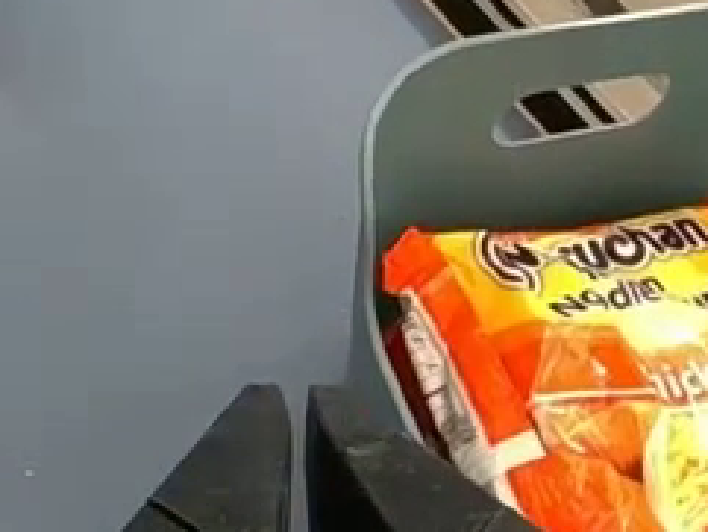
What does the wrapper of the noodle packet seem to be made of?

Thin, shiny plastic film

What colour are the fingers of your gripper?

Your gripper's fingers are black.

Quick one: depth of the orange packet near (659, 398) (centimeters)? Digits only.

25.7

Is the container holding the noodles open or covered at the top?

Open at the top

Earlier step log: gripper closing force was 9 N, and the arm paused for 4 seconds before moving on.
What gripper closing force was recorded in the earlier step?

9 N

